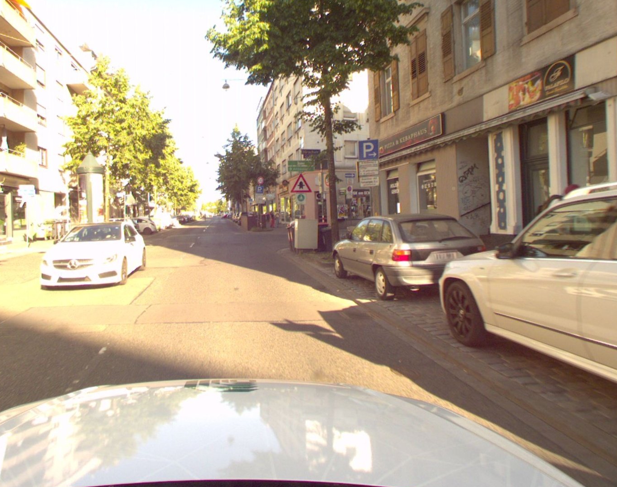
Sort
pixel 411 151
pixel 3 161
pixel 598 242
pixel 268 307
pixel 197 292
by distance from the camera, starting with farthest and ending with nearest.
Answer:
1. pixel 3 161
2. pixel 411 151
3. pixel 197 292
4. pixel 268 307
5. pixel 598 242

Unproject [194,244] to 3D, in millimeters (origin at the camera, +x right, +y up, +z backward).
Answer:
(-5718, -81, -21110)

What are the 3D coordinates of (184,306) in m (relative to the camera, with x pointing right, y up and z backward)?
(-2.07, -1.03, -7.03)

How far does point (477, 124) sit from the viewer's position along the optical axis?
40.5 feet

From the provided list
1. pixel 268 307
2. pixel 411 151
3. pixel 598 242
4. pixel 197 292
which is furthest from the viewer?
pixel 411 151

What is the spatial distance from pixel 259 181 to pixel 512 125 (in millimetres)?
25127

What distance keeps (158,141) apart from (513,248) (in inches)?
992

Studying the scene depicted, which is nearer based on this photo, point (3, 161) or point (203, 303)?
point (203, 303)

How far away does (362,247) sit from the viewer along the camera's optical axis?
8.69 m

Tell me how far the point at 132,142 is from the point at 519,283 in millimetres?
25620

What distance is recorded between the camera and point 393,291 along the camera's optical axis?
779 cm

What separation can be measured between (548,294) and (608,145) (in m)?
6.33

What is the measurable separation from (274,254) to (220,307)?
9161mm

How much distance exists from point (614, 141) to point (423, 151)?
263 inches

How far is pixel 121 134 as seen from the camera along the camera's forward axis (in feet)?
84.4

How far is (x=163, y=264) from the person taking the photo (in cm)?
1317

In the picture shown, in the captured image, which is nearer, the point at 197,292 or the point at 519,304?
the point at 519,304

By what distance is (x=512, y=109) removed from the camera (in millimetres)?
11139

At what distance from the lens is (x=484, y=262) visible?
4987 mm

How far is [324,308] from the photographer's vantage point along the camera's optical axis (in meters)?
7.40

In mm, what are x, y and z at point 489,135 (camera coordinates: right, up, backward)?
(4379, 2746, -12225)

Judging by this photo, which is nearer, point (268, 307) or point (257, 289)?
point (268, 307)

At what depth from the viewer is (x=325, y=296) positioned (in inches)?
338
